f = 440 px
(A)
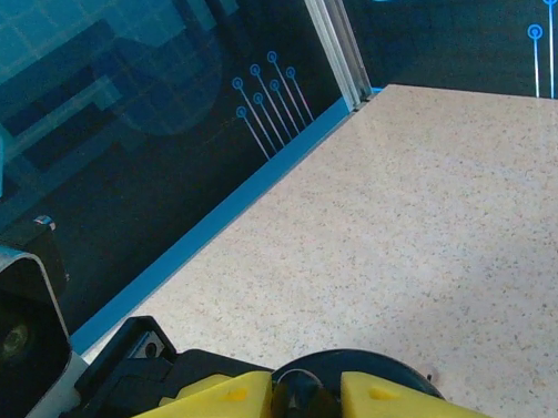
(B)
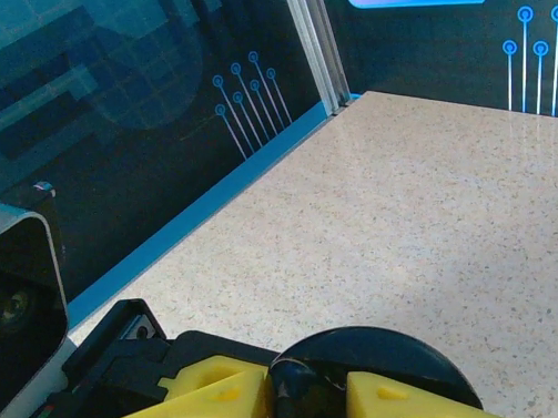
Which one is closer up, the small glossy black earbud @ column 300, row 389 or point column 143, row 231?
the small glossy black earbud @ column 300, row 389

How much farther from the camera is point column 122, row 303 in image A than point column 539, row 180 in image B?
0.183 meters

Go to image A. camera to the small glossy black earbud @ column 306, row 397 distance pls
~0.081 meters

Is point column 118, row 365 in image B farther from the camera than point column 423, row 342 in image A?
no

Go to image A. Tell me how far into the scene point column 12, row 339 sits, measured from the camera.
~0.098 meters

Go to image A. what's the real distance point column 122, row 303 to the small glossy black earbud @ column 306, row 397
~0.618 meters

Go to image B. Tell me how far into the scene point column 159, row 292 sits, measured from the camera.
~0.556 meters

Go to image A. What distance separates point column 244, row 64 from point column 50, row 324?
~0.628 meters

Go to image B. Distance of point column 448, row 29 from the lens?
~0.575 meters

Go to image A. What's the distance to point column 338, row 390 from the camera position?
~0.090 meters

